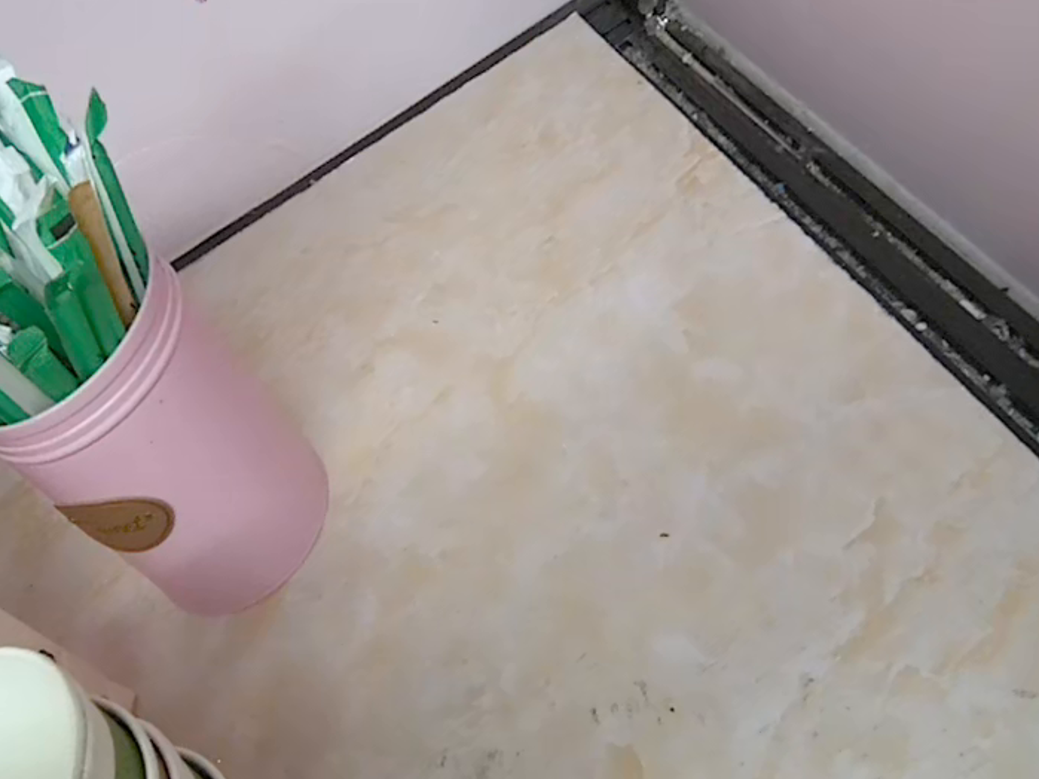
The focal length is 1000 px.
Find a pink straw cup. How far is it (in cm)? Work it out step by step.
Location: (162, 457)
Edges: (94, 539), (262, 387)
Size in pixels = √((262 − 94)² + (539 − 387)²) = 227 px
Real size ≈ 9.8 cm
Depth = focal length × real size ÷ size in pixels = 1000 × 9.8 ÷ 227 = 43.2 cm
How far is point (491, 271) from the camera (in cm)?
56.8
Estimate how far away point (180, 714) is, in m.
0.490
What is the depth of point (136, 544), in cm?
45.5
